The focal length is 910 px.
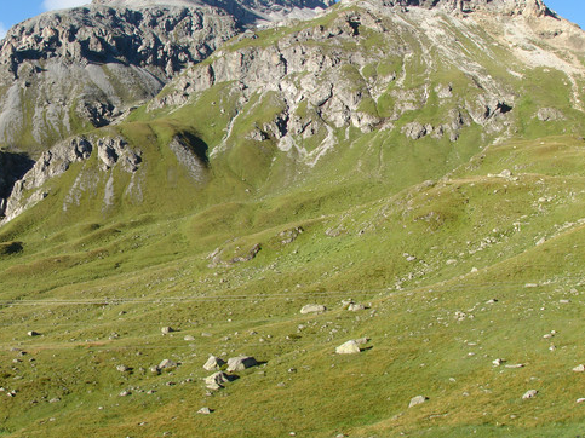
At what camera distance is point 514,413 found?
42.1 metres

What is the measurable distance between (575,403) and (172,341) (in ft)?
154

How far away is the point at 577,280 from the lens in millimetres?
76267

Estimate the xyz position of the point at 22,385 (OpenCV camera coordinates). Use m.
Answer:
(-17.58, 11.51, 68.50)

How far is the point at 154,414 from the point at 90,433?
4.11 m

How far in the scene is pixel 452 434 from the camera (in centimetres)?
4096

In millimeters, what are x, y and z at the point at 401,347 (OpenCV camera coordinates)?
(8507, 9389, 65863)

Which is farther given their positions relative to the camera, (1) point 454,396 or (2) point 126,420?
(2) point 126,420

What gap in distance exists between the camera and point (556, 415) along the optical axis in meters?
39.7

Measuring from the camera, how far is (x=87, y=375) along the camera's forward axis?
70.4 meters

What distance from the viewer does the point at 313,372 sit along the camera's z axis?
207 feet

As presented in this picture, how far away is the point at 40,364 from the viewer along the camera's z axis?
7291 centimetres

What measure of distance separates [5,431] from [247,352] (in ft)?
59.5

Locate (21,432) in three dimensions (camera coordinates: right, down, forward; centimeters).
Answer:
(-1547, 1295, 6012)

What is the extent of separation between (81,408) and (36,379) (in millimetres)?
6869

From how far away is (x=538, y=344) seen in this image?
189 ft

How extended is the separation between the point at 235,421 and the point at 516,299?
95.6 feet

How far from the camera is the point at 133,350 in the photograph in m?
77.8

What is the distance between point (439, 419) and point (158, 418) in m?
20.4
